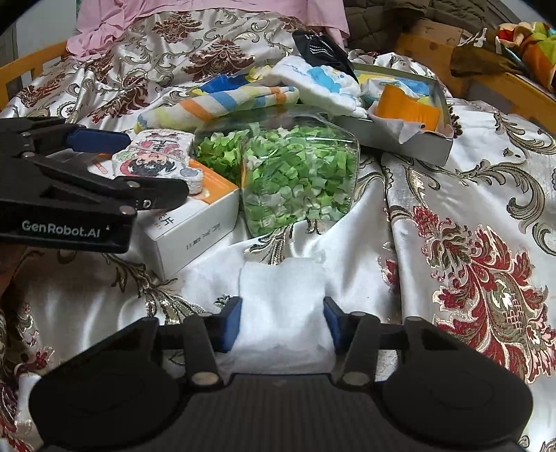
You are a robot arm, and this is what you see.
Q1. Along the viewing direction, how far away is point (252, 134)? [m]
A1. 0.208 m

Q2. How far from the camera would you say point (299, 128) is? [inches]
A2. 8.9 in

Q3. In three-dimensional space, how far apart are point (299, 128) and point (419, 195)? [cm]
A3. 13.3 cm

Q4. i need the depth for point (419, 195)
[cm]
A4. 22.3 cm

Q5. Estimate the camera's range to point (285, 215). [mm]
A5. 190 mm

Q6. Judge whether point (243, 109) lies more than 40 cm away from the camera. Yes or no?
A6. no

